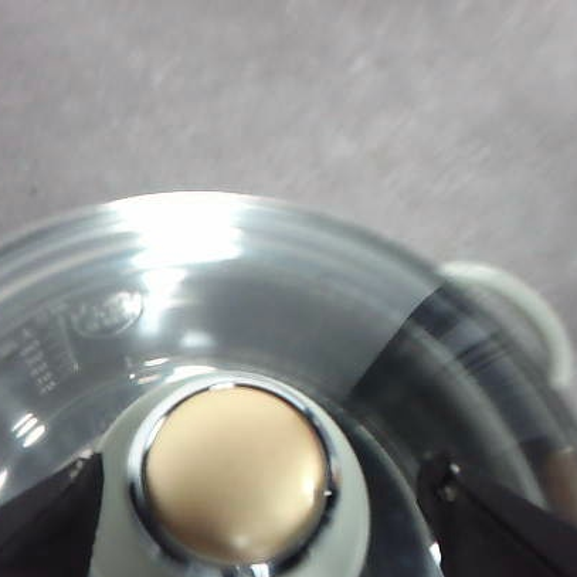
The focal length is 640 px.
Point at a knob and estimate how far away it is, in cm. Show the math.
Position in the image: (236, 489)
Opposite edges: (153, 439), (321, 515)
Size in the image = sqrt((321 - 153)**2 + (515 - 439)**2) = 184 px
Real size ~ 4.0 cm
Depth = focal length * real size / size in the image = 640 * 4.0 / 184 = 13.9 cm
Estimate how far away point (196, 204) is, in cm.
24.1
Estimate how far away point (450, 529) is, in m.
0.119
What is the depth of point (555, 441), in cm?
21.7
